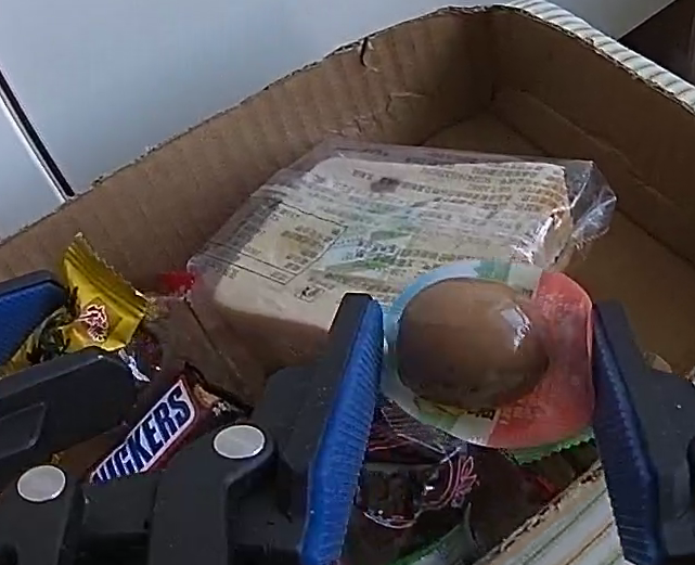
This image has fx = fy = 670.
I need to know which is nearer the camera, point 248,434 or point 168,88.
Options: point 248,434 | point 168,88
point 248,434

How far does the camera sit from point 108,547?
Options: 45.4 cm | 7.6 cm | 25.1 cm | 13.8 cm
7.6 cm

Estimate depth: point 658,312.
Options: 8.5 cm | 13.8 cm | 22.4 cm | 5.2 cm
22.4 cm

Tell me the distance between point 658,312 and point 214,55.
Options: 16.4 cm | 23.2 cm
23.2 cm

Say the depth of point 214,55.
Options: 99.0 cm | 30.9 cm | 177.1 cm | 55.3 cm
30.9 cm

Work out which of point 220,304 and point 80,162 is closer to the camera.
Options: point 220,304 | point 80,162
point 220,304

